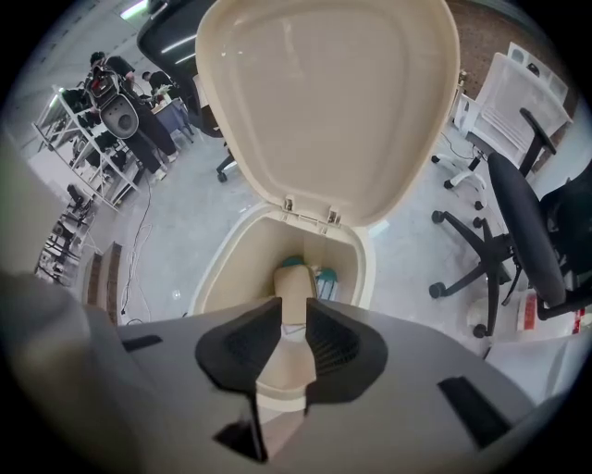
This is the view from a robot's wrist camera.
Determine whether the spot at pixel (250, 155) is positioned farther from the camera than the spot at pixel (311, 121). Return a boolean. true
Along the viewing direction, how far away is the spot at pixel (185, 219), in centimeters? 81.1 centimetres
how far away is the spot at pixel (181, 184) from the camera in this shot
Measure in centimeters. 103.4 centimetres
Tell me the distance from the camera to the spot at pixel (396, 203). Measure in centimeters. 11.5 centimetres
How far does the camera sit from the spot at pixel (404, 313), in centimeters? 42.2 centimetres
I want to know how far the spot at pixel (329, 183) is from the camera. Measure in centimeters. 15.1 centimetres
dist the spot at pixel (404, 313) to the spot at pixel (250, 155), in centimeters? 69.3 centimetres
